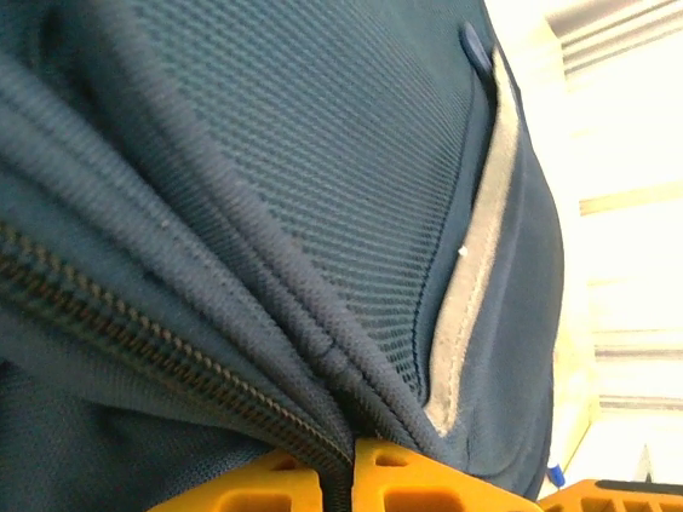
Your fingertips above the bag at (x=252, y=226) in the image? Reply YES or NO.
NO.
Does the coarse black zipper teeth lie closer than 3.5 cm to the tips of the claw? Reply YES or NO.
NO.
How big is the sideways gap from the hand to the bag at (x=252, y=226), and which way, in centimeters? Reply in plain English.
For the fingers to line up with the bag, the hand should shift 1.2 cm to the left.
